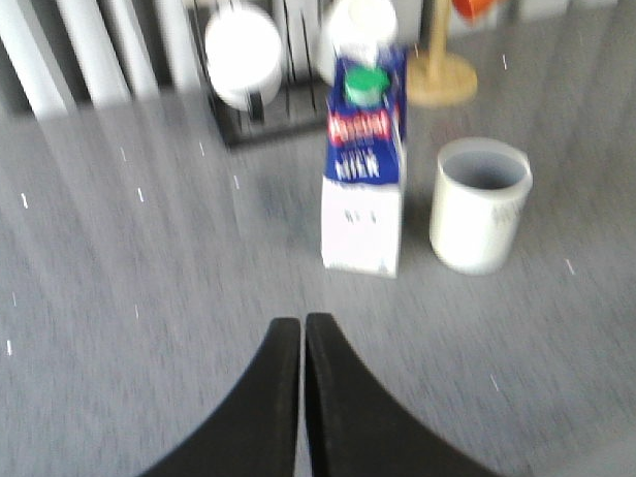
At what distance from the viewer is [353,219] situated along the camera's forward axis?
47.7 centimetres

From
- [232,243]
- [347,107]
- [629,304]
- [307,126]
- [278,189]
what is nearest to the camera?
[347,107]

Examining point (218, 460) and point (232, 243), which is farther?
point (232, 243)

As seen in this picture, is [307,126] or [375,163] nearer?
[375,163]

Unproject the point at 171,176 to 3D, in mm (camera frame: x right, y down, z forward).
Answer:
(-188, -80, 649)

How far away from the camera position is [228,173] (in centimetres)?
64.8

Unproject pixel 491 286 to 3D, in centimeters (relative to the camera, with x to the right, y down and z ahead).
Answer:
(16.7, 4.6, 49.2)

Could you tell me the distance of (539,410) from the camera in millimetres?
404

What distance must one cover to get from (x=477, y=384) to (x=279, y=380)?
14.86 inches

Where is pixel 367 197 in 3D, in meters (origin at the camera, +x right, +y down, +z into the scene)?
(0.044, -0.037, 0.456)

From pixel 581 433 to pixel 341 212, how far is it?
25.9cm

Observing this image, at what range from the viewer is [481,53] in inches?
32.57

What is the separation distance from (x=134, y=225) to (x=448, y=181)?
13.97 inches

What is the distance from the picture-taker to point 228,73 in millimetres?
581

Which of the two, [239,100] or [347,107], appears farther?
[239,100]

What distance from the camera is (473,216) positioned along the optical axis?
463 mm

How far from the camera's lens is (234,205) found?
0.603m

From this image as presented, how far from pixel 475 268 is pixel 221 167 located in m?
0.343

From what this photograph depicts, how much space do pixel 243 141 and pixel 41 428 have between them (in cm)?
41.0

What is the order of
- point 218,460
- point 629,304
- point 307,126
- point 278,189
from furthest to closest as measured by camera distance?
point 307,126 > point 278,189 > point 629,304 > point 218,460

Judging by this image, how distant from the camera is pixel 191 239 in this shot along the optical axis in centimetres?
56.6

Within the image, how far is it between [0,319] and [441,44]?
0.662m

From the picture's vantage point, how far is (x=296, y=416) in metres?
0.086
